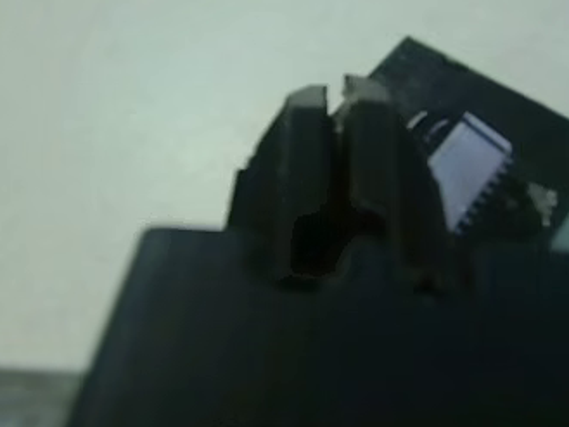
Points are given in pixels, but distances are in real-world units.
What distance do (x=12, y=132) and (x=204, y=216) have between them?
5.2cm

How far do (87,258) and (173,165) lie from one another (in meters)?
0.03

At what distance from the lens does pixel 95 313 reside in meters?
0.11

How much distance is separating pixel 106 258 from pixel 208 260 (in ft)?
0.20

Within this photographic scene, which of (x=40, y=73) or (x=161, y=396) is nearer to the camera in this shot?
(x=161, y=396)

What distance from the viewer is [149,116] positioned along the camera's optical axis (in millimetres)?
121

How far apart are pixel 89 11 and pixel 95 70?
0.02 meters

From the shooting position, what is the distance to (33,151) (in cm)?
12.1

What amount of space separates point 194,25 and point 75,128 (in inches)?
1.54

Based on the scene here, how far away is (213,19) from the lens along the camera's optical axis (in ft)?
0.43

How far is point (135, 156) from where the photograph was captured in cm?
11.8

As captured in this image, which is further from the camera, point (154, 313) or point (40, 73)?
point (40, 73)

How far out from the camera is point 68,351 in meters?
0.10

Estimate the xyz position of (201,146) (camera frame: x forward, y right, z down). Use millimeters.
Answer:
(117, -19, -15)

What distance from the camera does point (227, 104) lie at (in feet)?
0.40

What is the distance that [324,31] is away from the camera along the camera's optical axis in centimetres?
12.5

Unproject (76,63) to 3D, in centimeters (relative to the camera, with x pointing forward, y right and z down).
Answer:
(12.9, -5.2, -3.8)

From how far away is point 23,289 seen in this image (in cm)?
11.0

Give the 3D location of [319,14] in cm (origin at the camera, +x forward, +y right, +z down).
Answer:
(12.7, 0.9, -5.2)
